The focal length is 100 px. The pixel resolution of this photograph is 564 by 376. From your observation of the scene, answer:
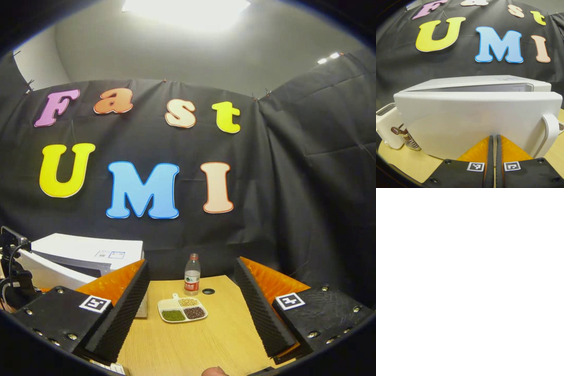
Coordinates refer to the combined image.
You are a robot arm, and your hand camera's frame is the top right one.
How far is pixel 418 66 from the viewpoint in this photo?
516mm

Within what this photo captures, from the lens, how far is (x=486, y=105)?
0.425ft

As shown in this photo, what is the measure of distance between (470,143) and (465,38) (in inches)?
24.58

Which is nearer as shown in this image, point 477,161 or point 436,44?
point 477,161

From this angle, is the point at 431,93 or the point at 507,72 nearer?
the point at 431,93

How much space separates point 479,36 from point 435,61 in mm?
338

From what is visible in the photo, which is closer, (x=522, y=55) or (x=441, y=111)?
(x=441, y=111)

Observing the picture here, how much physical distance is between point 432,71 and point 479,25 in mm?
474

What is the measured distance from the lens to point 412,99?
149mm

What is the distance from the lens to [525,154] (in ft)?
0.233

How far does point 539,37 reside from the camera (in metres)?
0.548

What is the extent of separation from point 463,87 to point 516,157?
0.175 metres

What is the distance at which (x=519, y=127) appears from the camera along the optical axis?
0.426ft

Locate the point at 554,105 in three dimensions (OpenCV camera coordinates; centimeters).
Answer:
(13.7, 2.3, 10.9)

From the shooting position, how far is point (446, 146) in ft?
0.543

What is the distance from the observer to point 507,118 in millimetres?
130

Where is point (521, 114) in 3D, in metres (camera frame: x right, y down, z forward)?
(0.076, 0.036, 0.124)
